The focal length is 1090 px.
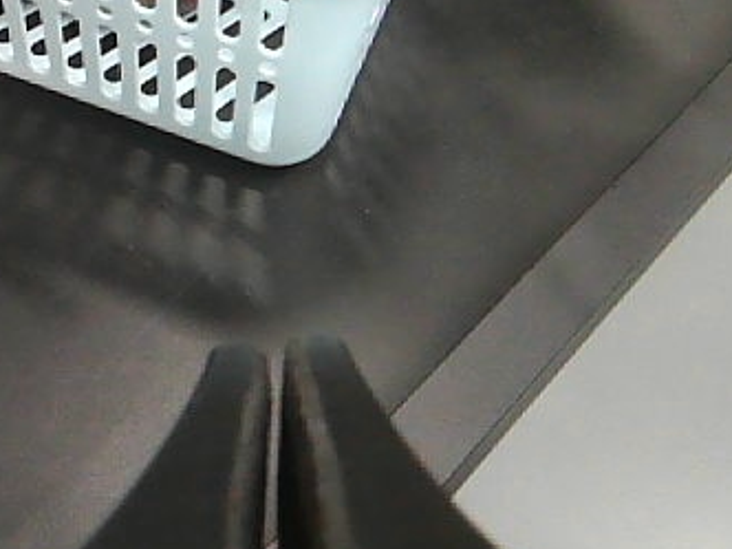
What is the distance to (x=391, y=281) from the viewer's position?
0.44m

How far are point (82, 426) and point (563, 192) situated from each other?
22.5 centimetres

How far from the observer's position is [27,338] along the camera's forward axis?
404mm

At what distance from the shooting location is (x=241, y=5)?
13.75 inches

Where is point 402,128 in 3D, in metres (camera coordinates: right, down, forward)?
(0.017, -0.064, 0.485)

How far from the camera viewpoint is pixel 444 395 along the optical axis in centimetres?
34.1

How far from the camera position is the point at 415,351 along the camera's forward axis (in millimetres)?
430

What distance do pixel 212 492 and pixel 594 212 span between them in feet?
1.03

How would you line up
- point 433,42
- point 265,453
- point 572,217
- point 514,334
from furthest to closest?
point 433,42 > point 572,217 > point 514,334 > point 265,453

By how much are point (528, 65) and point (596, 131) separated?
46mm

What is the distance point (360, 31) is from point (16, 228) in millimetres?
160

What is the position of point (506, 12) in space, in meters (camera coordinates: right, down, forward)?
(0.070, -0.129, 0.534)

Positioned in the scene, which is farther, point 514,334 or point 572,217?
point 572,217

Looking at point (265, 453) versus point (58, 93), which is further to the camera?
point (58, 93)

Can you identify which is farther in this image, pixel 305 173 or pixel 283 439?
pixel 305 173

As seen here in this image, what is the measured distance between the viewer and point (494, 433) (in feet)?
1.16

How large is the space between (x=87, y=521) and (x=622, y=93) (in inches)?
12.09

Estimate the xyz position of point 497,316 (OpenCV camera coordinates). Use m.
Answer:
(0.042, 0.013, 0.358)

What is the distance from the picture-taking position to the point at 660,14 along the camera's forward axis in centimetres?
54.9

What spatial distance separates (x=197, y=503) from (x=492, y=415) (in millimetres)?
262

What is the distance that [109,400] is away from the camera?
1.307 ft

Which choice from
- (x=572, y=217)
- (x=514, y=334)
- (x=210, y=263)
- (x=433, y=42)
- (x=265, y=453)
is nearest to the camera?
(x=265, y=453)

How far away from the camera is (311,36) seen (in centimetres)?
35.9
